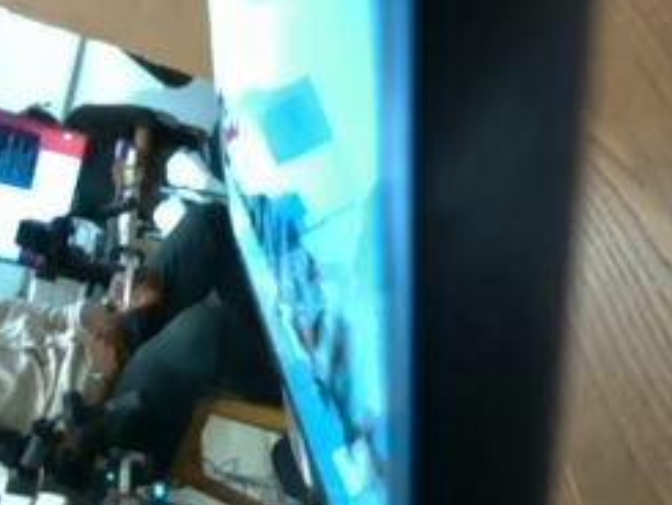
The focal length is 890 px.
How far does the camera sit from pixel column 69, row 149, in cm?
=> ~289 cm
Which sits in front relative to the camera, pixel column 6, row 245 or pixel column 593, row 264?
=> Pixel column 593, row 264
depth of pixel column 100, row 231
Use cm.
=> ~268 cm
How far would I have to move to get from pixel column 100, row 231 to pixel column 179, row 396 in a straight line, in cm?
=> ~102 cm
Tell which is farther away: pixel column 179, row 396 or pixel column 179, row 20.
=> Pixel column 179, row 396
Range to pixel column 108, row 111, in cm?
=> ~345 cm
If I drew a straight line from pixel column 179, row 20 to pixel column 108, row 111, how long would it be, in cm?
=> ~279 cm
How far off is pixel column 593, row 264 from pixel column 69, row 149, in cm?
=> ~263 cm
